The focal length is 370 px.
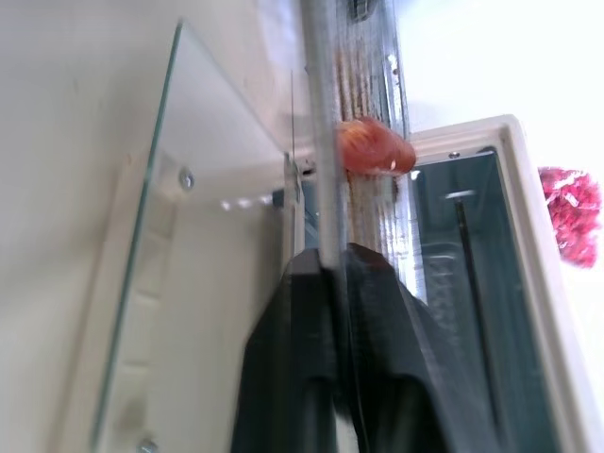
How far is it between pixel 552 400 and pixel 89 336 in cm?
23.1

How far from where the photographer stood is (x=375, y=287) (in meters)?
0.068

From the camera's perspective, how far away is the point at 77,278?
0.533 ft

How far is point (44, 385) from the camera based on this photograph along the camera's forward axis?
5.60 inches

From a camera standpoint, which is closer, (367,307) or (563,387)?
(367,307)

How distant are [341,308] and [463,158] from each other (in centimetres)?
24.3

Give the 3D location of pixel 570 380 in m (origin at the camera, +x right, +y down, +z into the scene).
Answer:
(0.139, 0.079, 0.187)

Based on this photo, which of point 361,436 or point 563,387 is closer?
point 361,436

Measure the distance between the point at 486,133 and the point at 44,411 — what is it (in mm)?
290

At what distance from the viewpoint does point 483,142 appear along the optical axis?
0.852ft

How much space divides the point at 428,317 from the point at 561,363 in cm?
17.8

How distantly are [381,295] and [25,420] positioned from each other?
0.476ft

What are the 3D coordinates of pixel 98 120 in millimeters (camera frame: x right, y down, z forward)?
(-99, -53, 184)

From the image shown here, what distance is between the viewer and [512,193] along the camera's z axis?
0.769 ft

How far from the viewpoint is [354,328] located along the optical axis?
2.56 inches

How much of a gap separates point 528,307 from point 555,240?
42 mm

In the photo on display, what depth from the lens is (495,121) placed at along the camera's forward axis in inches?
10.00

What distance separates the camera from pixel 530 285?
211 mm

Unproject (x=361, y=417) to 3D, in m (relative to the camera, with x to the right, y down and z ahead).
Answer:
(0.011, 0.033, 0.064)

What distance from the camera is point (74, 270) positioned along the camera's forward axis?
0.162 metres
